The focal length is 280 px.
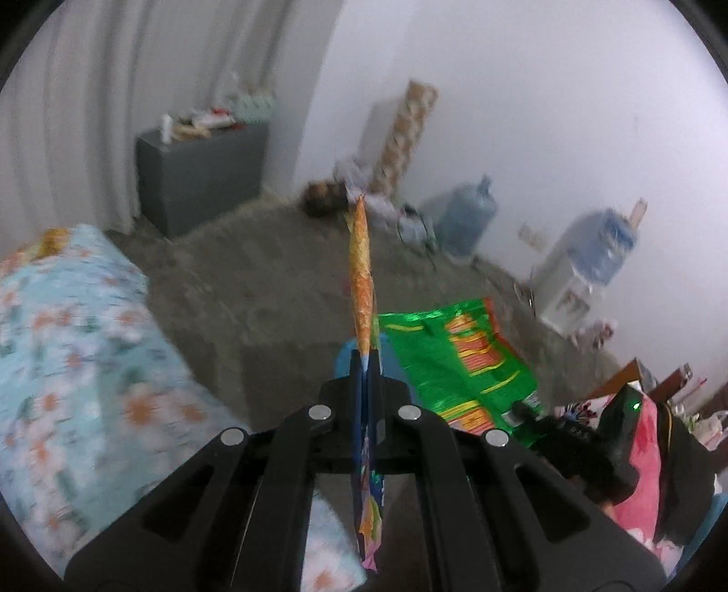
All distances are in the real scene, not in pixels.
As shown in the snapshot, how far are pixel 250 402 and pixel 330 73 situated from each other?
53.85 inches

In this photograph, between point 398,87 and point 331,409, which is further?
point 398,87

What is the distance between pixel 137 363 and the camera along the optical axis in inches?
7.78

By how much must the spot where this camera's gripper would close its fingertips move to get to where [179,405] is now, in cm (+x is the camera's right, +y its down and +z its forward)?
(-16.6, 6.9, 6.3)

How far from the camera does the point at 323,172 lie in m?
1.531

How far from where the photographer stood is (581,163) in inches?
41.41

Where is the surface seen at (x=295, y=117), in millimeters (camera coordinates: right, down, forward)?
(-341, -826, 1131)

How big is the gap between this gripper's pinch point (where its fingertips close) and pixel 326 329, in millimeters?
803

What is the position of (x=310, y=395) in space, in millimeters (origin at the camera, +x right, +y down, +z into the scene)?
(-158, 298, 739)

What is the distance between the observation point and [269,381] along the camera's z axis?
2.387 ft

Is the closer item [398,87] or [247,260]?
[247,260]

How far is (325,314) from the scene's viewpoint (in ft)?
3.166

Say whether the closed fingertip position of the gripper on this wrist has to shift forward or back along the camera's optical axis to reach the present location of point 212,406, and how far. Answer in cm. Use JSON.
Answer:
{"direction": "forward", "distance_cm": 9.8}

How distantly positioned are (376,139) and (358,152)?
0.520 feet

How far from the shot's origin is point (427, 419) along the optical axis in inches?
2.97

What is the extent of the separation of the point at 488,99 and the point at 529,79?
0.939ft

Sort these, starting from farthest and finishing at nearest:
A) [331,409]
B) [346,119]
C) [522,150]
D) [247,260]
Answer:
[346,119] → [522,150] → [247,260] → [331,409]

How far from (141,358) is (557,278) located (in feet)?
5.656

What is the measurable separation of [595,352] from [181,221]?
95.75 inches

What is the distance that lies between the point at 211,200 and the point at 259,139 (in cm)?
35.3

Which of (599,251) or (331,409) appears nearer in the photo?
(331,409)

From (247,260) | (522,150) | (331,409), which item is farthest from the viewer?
(522,150)

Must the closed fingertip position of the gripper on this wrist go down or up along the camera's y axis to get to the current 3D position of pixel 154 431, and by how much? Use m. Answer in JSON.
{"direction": "down", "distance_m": 0.086}

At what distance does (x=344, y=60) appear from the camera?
101.1 centimetres

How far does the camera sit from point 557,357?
1189mm

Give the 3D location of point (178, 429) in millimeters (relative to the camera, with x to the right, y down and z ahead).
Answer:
(-159, 118, 176)

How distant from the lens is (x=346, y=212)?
1.430m
